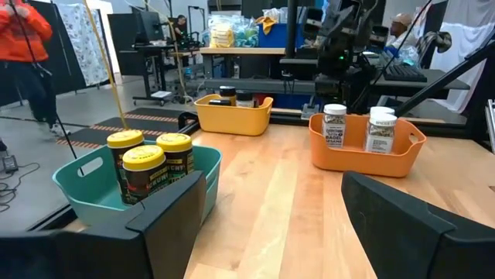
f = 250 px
Would you say the teal tray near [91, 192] is left or right of the gripper? Answer in a sentence.
For alignment with the teal tray, the direction of travel is left.

How far is the teal tray beyond where the jaws currently end, along the gripper axis? Answer in a sentence.
The fingertips would draw even with the teal tray after a forward move of 230 mm.

